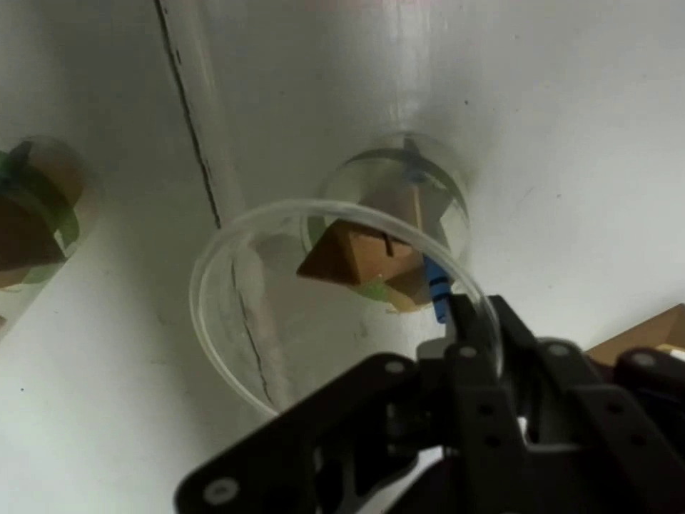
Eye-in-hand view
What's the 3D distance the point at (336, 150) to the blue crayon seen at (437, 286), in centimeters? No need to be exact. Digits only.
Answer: 10
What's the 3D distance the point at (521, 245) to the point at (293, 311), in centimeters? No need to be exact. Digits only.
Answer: 13
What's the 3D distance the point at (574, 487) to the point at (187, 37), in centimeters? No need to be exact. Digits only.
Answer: 22
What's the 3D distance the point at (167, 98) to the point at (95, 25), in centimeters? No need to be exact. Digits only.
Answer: 4
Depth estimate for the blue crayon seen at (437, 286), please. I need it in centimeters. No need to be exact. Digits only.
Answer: 17
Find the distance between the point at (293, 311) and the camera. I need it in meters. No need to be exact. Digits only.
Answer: 0.29
